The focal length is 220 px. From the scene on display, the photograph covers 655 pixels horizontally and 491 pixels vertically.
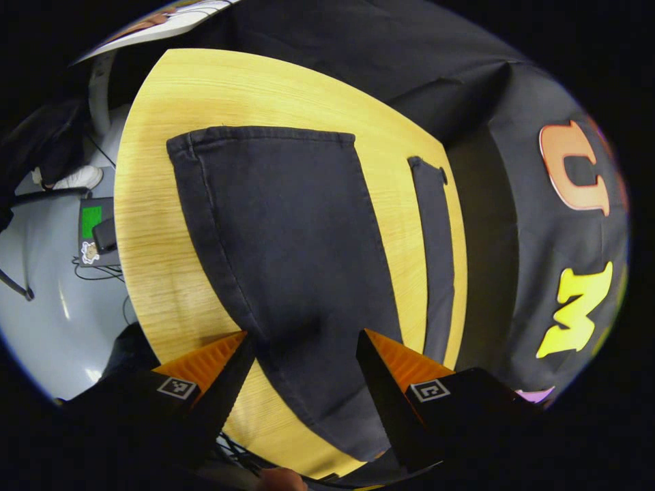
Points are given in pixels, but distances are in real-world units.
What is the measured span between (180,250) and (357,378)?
219 mm

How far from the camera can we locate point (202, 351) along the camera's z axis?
8.7 cm

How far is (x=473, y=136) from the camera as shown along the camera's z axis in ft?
1.418

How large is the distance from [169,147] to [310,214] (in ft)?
0.380

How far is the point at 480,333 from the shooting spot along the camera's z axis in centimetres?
53.1

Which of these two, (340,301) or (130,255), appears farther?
(340,301)

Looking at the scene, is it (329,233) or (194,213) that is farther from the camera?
(329,233)

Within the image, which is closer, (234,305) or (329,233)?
(234,305)

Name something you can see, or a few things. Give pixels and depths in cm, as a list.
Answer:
- black jeans (286, 239): 14.8 cm

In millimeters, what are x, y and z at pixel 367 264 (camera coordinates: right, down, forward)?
(39, 21, 209)

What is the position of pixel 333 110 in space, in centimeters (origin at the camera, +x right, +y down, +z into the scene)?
(1.0, -17.3, 19.9)

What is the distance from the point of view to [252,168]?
0.131m

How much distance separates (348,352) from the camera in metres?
0.186

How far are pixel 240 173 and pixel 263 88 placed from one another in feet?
0.355

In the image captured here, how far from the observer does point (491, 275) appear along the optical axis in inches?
19.33

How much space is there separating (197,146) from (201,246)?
0.233 feet

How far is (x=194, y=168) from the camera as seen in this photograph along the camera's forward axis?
104 millimetres

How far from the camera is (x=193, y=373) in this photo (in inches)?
2.57
